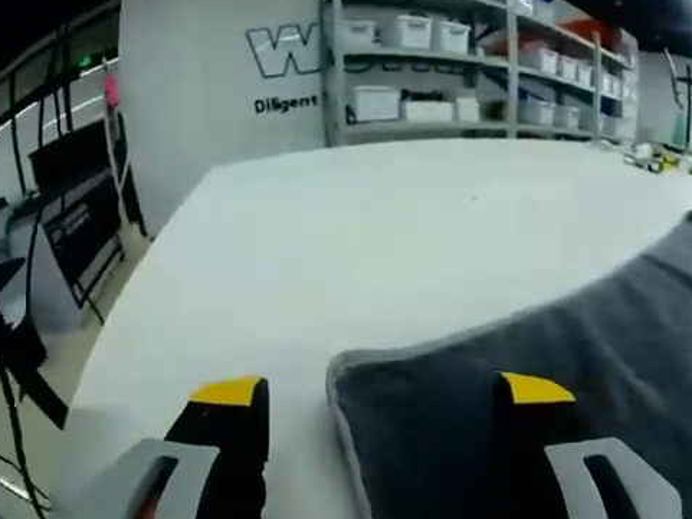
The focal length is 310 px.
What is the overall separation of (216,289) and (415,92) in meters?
2.810

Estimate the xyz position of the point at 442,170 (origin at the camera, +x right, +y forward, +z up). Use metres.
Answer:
(0.196, 0.586, 0.183)

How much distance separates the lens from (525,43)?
2.365 meters

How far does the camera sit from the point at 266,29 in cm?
190.6

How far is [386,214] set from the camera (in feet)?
1.288

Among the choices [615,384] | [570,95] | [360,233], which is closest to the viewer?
[615,384]

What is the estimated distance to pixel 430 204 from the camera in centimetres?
41.4

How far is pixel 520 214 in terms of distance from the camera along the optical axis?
36.3 centimetres

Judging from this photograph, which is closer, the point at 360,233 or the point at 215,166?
the point at 360,233

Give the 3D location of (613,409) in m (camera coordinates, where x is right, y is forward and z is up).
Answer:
(0.149, 0.108, -0.090)

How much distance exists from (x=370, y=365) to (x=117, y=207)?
7.998 ft

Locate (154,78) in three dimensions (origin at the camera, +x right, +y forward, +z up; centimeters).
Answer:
(-158.7, 177.5, 140.4)

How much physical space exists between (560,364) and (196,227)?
1.510ft

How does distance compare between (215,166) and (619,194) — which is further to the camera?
(215,166)

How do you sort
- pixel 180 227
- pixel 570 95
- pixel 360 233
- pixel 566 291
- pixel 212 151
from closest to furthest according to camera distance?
pixel 566 291, pixel 360 233, pixel 180 227, pixel 212 151, pixel 570 95

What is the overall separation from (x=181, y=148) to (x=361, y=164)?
7.012ft

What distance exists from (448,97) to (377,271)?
2.890 m

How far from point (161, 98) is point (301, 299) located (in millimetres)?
2560

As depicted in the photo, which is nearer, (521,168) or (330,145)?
(521,168)

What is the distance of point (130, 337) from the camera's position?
21.1 centimetres

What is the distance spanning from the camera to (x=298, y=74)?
215.9 centimetres

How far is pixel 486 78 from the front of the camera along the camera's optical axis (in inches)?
99.93

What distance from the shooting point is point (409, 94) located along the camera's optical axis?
2.474 metres
